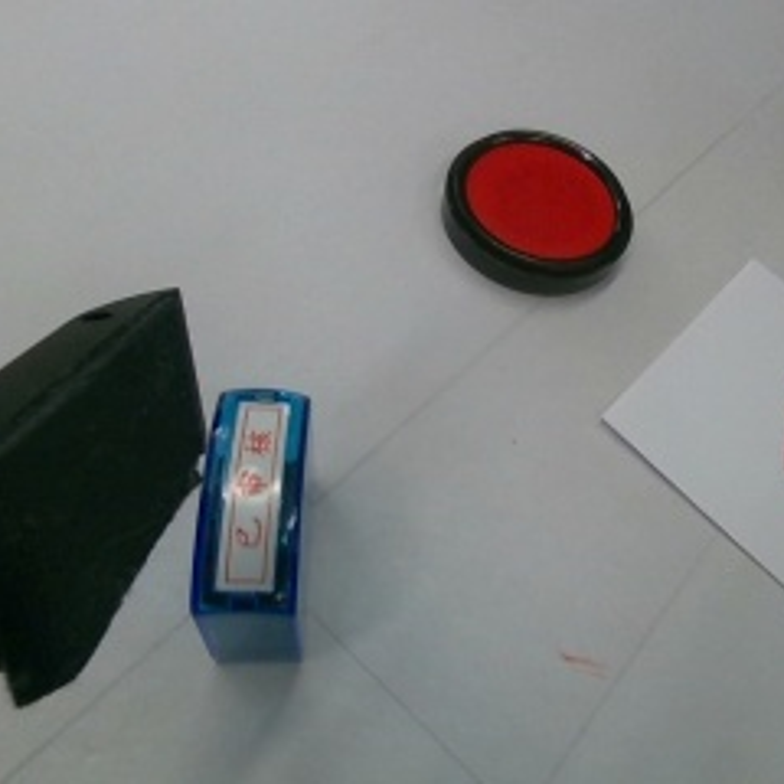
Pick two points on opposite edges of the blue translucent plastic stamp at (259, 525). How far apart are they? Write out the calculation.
True size ~ 1.9 cm
Endpoints: (196, 524), (301, 527)
Size in pixels = sqrt((301 - 196)**2 + (527 - 524)**2) = 105 px
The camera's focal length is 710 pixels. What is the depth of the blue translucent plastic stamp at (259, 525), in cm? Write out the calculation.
Depth = focal length * true size / size in pixels = 710 * 1.9 / 105 = 12.8 cm
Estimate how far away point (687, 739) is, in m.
0.184
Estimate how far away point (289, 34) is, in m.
0.286
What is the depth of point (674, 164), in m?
0.295
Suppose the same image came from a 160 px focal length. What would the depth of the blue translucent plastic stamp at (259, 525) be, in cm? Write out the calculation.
Depth = focal length * true size / size in pixels = 160 * 1.9 / 105 = 2.9 cm
